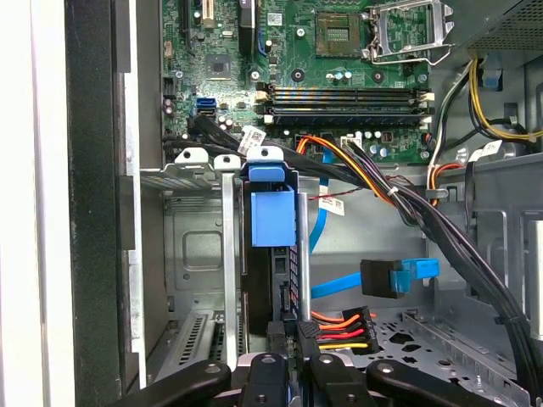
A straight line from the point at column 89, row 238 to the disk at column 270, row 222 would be 8 cm long.
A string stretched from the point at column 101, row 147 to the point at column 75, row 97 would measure 2 cm.
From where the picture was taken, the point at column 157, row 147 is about 27 cm away.
